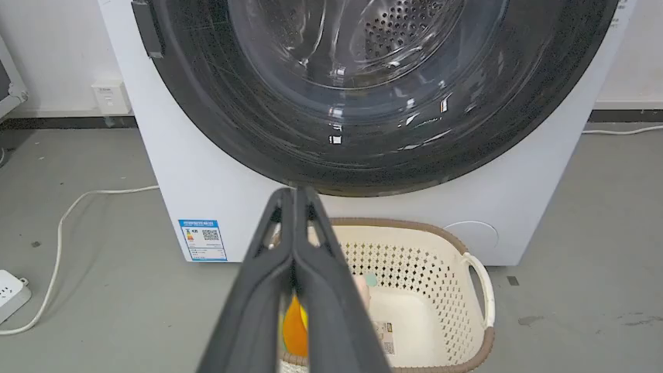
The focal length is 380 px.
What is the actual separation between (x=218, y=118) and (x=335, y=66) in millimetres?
170

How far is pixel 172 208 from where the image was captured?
0.605 m

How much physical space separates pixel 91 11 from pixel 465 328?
110.6cm

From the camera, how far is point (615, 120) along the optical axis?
3.635ft

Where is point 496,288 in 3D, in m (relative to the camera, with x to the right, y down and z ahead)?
(0.294, 0.184, 0.700)

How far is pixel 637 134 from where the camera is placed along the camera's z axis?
1.077 metres

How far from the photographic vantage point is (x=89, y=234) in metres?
0.801

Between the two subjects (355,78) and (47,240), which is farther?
(47,240)

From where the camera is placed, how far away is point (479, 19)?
0.446 meters

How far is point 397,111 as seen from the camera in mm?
505

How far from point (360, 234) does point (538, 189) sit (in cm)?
27.5

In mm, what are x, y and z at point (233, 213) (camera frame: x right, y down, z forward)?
(-164, 45, 613)

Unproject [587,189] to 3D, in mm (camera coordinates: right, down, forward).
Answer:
(590, 6, 905)

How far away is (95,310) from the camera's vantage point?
65.5cm

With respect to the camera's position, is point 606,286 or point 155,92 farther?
point 606,286

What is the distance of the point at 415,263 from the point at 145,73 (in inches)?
19.62

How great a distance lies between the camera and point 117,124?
1.144 m

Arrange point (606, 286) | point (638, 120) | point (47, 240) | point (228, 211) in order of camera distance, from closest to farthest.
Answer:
point (228, 211)
point (606, 286)
point (47, 240)
point (638, 120)

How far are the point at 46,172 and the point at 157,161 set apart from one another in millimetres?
697

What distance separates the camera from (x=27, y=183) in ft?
3.115

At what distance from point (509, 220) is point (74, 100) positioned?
1.213 m

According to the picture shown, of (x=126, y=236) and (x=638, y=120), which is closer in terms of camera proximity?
(x=126, y=236)

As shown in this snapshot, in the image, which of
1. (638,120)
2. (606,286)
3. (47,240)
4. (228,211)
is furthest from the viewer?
(638,120)
